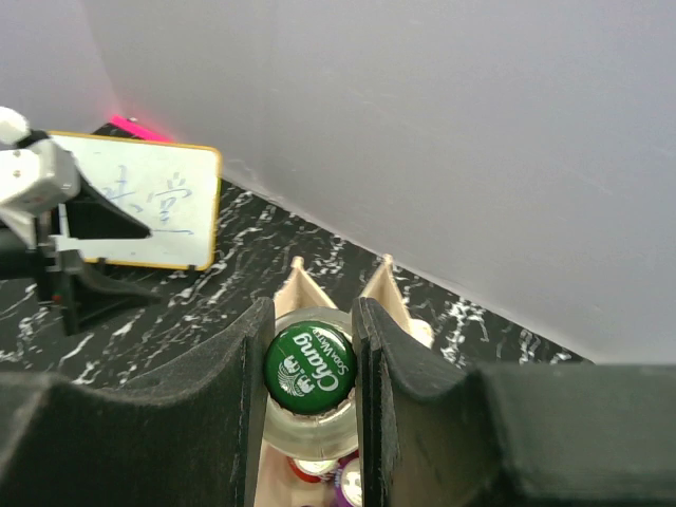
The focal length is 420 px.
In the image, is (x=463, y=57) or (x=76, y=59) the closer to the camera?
(x=463, y=57)

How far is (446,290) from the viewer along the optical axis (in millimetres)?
774

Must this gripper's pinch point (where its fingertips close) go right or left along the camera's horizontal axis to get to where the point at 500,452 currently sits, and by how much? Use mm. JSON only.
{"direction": "right", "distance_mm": 22}

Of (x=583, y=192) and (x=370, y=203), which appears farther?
(x=370, y=203)

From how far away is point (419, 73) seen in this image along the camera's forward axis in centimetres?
54.1

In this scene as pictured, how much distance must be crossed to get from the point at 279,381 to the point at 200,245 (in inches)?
24.54

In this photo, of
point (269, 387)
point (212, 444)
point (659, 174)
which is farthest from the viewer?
point (659, 174)

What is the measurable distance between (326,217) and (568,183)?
0.429 meters

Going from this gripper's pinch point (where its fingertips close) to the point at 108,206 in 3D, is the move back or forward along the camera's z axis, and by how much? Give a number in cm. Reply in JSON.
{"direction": "forward", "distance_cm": 25.6}

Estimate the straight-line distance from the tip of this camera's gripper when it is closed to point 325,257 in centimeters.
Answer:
63.6

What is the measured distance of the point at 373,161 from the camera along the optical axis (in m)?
0.674

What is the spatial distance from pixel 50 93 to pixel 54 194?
66.0cm

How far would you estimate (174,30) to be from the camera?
0.698m

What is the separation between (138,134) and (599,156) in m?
0.879

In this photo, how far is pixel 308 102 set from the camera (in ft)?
2.167

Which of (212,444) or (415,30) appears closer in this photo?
(212,444)

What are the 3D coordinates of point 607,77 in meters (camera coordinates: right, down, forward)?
(0.291, -0.194, 0.444)

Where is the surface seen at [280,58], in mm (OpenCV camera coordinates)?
(-89, -303, 630)

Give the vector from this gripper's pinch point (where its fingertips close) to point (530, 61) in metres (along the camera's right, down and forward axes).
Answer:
(0.227, -0.240, 0.320)

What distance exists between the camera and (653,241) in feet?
1.760

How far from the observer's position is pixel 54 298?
353 mm

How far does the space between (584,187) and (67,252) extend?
0.578 metres

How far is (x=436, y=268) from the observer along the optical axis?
770 mm

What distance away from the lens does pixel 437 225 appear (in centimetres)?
69.9

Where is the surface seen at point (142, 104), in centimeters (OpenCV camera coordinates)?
(-42.1, -32.8, 88.1)

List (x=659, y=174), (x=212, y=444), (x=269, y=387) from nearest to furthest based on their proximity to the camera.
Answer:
(x=212, y=444) → (x=269, y=387) → (x=659, y=174)
